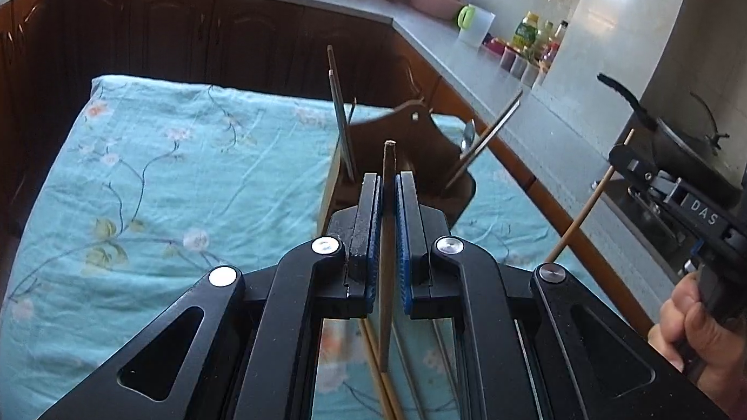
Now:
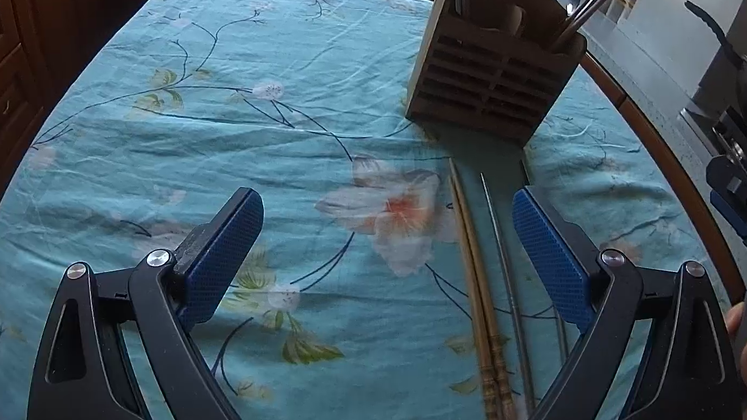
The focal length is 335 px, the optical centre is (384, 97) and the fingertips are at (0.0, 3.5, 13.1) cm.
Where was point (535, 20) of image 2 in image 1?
[428, 163]
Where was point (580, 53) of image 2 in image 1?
[470, 190]
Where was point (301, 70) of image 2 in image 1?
[221, 214]
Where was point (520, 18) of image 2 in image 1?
[411, 172]
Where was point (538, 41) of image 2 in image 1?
[428, 190]
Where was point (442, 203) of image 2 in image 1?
[352, 332]
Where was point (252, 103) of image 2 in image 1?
[185, 256]
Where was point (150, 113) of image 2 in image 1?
[102, 269]
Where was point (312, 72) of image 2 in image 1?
[231, 216]
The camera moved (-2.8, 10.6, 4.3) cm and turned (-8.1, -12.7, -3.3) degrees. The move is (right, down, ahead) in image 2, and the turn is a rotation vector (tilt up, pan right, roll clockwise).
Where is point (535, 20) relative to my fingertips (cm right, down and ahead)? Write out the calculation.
Match in image 1: (428, 163)
Lens distortion: too large to triangulate
Depth by eye ≈ 30.8 cm
Right of the camera ≈ 15.4 cm
Down from the camera ≈ -7.8 cm
Offset = (right, down, depth) - fingertips = (15.4, -7.8, 30.8) - (0.0, 3.5, 13.1) = (15.4, -11.3, 17.7) cm
Would closing now pinch that exact spot? no
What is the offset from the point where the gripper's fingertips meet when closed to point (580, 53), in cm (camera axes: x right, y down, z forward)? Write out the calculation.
Match in image 1: (470, 190)
Lens distortion: too large to triangulate
Depth by eye ≈ 27.2 cm
Right of the camera ≈ 18.4 cm
Down from the camera ≈ -4.1 cm
Offset = (right, down, depth) - fingertips = (18.4, -4.1, 27.2) - (0.0, 3.5, 13.1) = (18.4, -7.6, 14.1) cm
Would closing now pinch that exact spot? no
